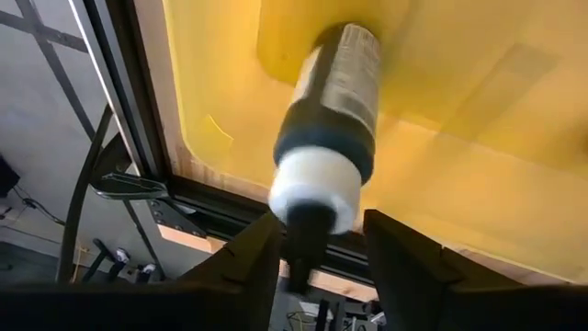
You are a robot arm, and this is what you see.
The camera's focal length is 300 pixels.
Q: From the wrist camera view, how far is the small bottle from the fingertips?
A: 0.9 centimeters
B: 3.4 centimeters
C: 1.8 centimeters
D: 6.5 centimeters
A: B
